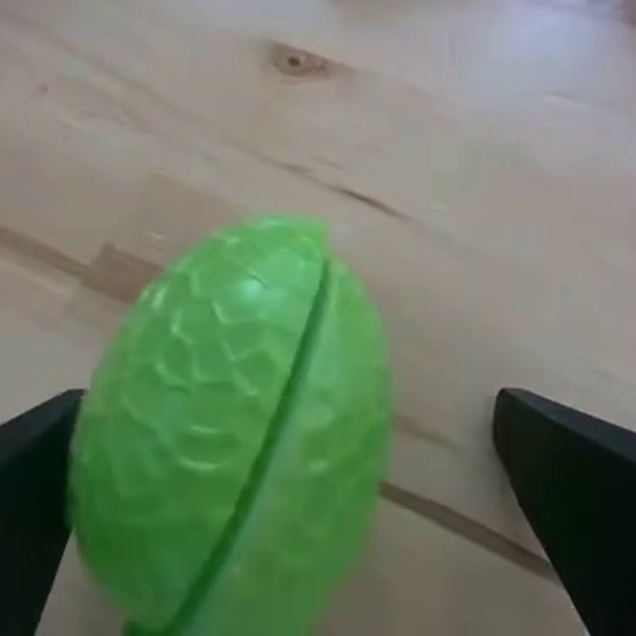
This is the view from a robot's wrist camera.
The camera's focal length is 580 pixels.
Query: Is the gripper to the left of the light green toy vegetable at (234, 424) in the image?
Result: no
